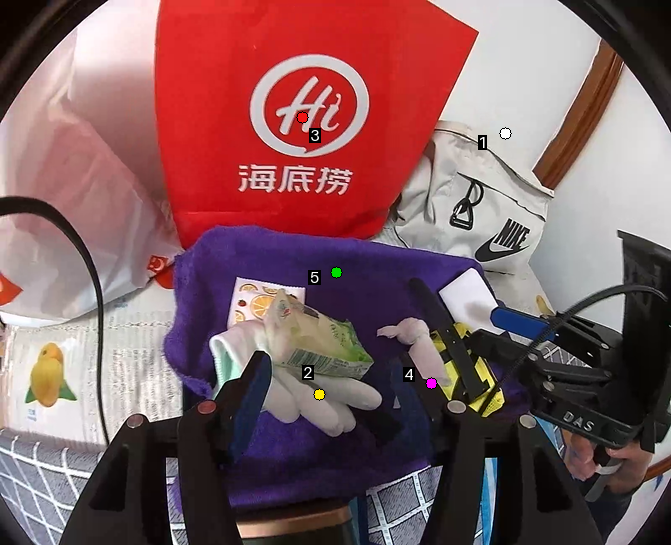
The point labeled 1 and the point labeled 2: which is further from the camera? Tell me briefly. The point labeled 1 is farther.
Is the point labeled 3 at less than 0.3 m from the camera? Yep
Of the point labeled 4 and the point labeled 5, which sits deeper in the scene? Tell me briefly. The point labeled 5 is the more distant one.
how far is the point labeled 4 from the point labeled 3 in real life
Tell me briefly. Roughly 0.181 m.
